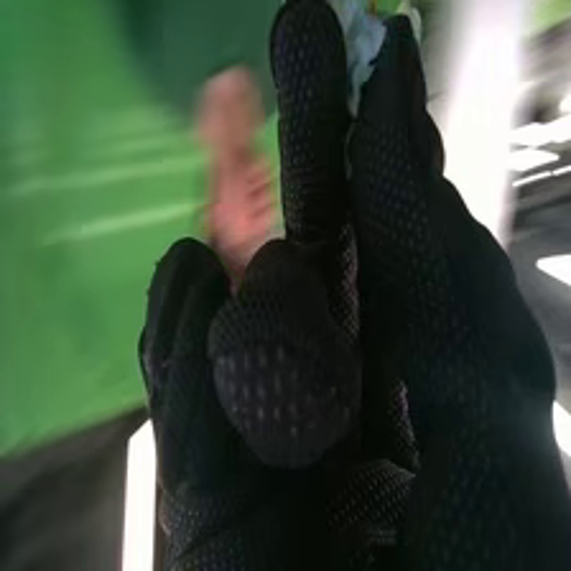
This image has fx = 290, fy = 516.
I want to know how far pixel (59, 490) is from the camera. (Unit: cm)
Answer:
Pixel (59, 490) sits about 249.3 cm away.
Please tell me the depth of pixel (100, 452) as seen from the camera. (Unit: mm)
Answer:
2695 mm or so.
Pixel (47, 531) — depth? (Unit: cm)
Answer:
Depth: 232.0 cm.
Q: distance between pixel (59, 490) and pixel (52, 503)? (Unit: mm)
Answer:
Looks like 69 mm.
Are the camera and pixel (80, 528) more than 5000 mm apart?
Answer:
No
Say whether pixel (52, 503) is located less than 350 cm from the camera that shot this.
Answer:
Yes
